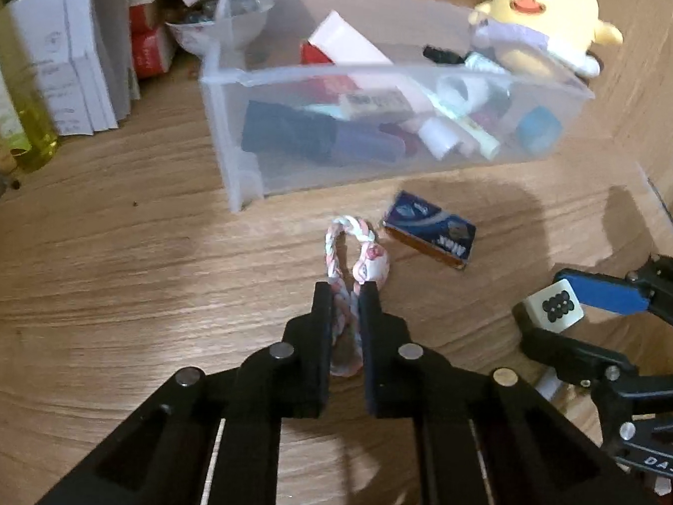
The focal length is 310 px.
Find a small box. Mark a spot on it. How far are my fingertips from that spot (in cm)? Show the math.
Where the fingertips would meet: pixel (346, 295), depth ≈ 13.1 cm
Small box: pixel (415, 222), depth ≈ 15.5 cm
Forward = object depth - fingertip depth = 15.5 - 13.1 = 2.4 cm
Right of the fingertips ≈ 3.5 cm
Down from the fingertips ≈ -3.1 cm
Distance = √(forward² + right² + down²) = √(2.4² + 3.5² + (-3.1)²) = 5.3 cm
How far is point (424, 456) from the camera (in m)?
0.05
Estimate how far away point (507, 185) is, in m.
0.19
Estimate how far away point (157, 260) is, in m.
0.13
